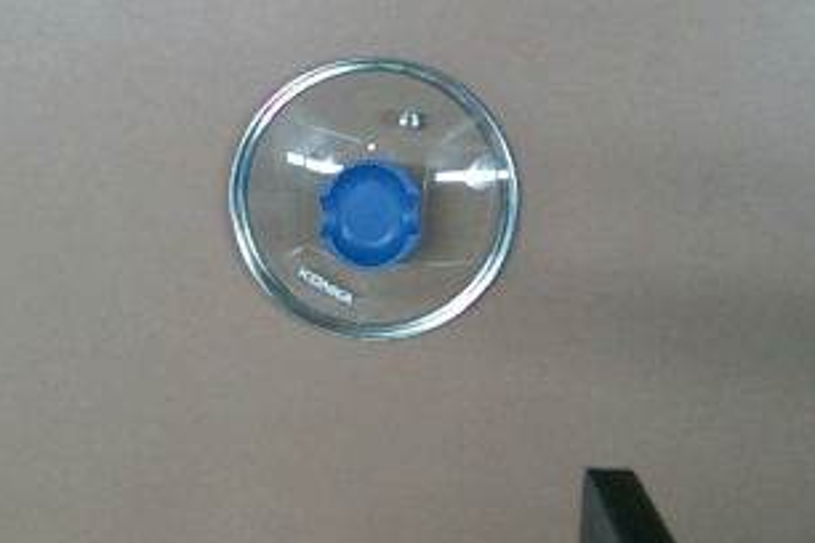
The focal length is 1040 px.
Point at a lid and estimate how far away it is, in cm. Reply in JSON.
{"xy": [371, 203], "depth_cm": 57.0}
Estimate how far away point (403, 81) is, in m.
0.623
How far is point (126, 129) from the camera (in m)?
0.635
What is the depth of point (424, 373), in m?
0.639
